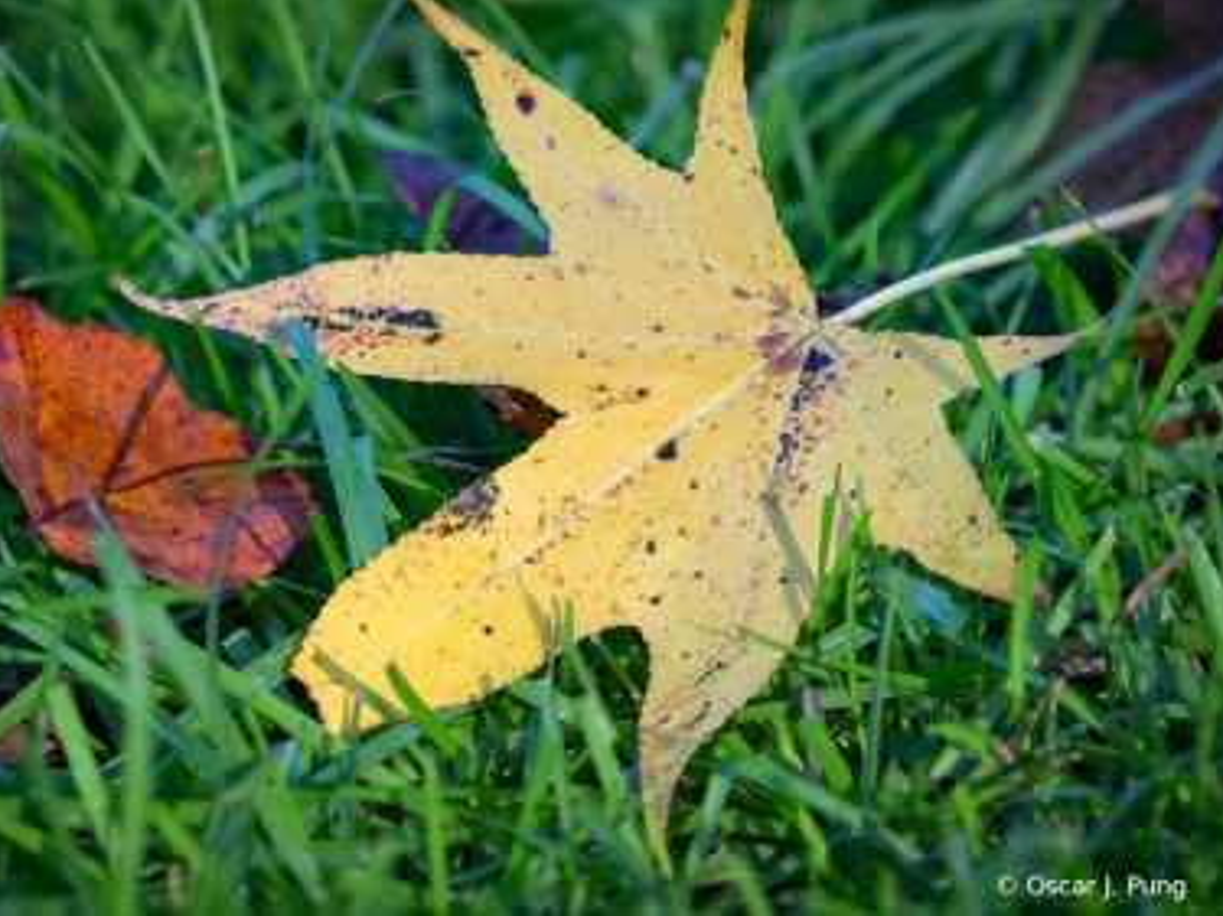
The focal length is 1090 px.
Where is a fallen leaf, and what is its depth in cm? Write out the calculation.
Pixel: (640, 425)
Opposite edges: (125, 288), (966, 464)
Size in the image = √((966 - 125)² + (464 - 288)²) = 859 px
Real size ≈ 10.4 cm
Distance from the camera = focal length × real size / size in the image = 1090 × 10.4 / 859 = 13.2 cm
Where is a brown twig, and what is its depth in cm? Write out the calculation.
Pixel: (1087, 656)
Opposite edges: (996, 761), (1185, 546)
Size in the image = √((1185 - 996)² + (761 - 546)²) = 286 px
Real size ≈ 3.2 cm
Distance from the camera = focal length × real size / size in the image = 1090 × 3.2 / 286 = 12.2 cm
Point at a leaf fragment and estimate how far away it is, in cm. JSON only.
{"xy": [119, 448], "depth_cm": 14.4}
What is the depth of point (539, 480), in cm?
12.8
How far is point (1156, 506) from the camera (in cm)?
14.2
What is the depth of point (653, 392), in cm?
13.5
